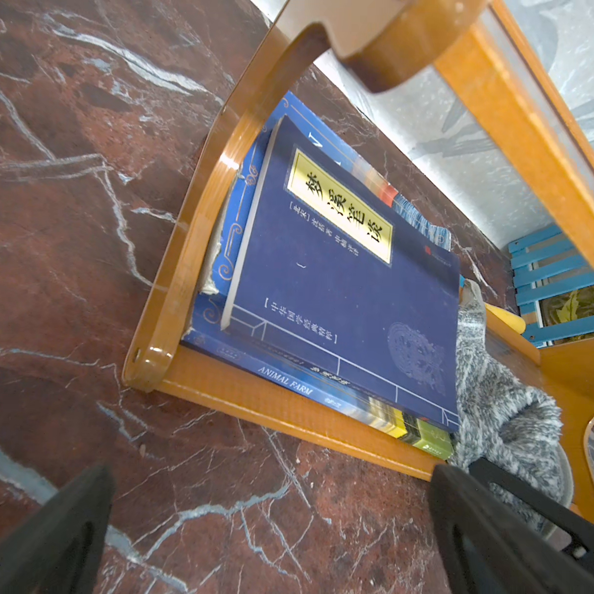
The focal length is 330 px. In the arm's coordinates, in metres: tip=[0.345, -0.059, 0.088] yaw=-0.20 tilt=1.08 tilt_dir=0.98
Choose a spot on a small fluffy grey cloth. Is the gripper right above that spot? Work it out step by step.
Small fluffy grey cloth: at (511, 425)
Where the gripper would land: (169, 483)
Error right in the picture ≈ 0.258 m
Error up in the picture ≈ 0.037 m
Picture right, in the arm's axes = (cos(yaw), sin(yaw)) = (cos(-0.20), sin(-0.20)) = (0.980, -0.199)
Picture up, in the arm's axes = (-sin(yaw), cos(yaw)) = (0.199, 0.980)
Move = error right × picture right + error up × picture up = 0.258 × (0.980, -0.199) + 0.037 × (0.199, 0.980) = (0.260, -0.015) m
Target = tip + move = (0.345, -0.059) + (0.260, -0.015) = (0.605, -0.074) m
Distance to move = √(0.260² + (-0.015)²) = 0.260 m
Lined up (within 0.02 m)? 0.260 ≥ 0.02, so no
